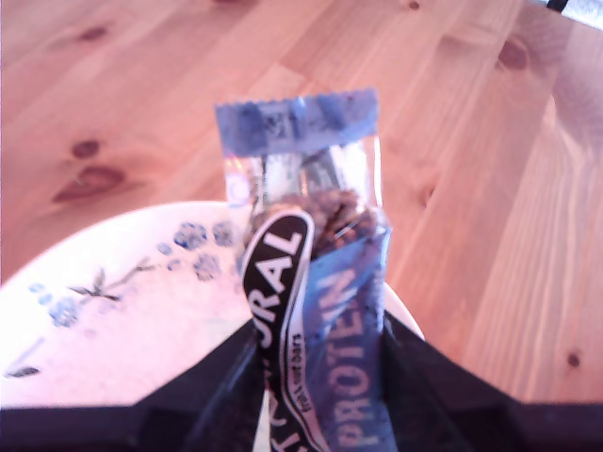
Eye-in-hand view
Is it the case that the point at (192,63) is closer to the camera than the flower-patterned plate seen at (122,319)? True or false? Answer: False.
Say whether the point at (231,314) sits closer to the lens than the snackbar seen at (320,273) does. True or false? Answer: False.
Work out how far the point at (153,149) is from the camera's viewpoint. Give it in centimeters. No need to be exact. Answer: 26 centimeters.
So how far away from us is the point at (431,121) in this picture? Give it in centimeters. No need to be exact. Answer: 30 centimeters.
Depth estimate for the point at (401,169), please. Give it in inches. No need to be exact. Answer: 11 inches.
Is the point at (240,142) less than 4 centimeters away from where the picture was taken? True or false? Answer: False.
